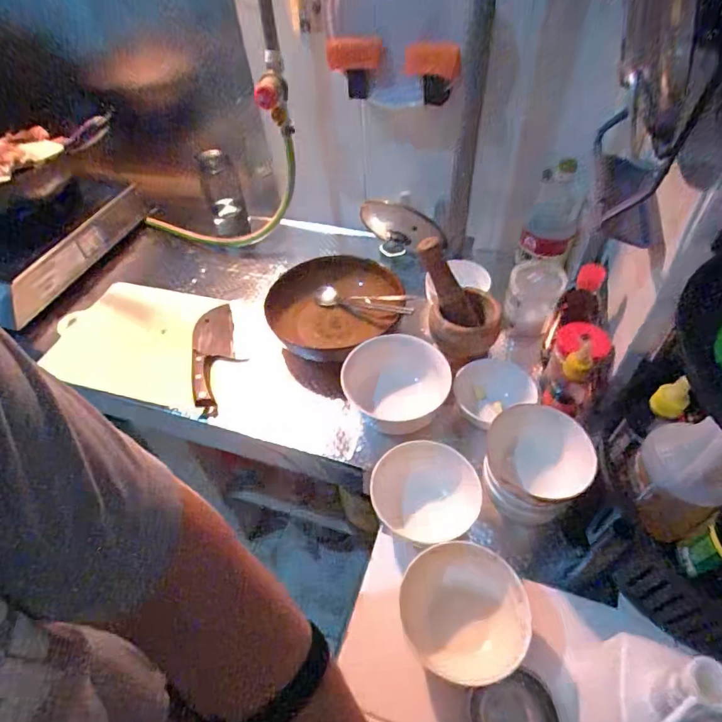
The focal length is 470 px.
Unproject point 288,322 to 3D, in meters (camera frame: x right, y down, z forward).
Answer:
(-0.125, -0.066, 0.809)

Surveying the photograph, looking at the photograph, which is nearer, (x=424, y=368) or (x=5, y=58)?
(x=424, y=368)

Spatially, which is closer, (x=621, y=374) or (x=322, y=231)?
(x=621, y=374)

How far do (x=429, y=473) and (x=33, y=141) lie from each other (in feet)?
2.946

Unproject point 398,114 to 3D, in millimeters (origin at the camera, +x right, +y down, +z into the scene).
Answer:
(59, -391, 745)

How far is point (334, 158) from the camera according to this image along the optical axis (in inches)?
40.13

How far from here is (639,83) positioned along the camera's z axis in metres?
0.424

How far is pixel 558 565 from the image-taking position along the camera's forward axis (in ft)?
1.751

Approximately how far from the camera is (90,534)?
0.234 metres

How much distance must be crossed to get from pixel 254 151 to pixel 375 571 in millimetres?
756

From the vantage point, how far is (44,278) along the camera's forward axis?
789 millimetres

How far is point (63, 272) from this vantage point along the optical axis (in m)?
0.807

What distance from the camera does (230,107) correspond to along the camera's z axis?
2.591 feet

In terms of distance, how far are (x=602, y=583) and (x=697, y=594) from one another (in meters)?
0.085

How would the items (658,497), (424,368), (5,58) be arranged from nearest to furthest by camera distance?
(658,497), (424,368), (5,58)

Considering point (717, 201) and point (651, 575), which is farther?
point (651, 575)

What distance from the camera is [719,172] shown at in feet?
1.361

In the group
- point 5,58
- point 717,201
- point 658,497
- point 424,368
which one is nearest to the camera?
point 717,201

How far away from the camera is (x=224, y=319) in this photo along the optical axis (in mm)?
818

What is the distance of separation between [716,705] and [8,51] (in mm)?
1185

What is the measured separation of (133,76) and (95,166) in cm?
21.5

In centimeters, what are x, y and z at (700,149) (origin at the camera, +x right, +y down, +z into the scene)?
(30.8, -19.1, 42.5)

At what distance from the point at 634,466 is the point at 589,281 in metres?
0.256
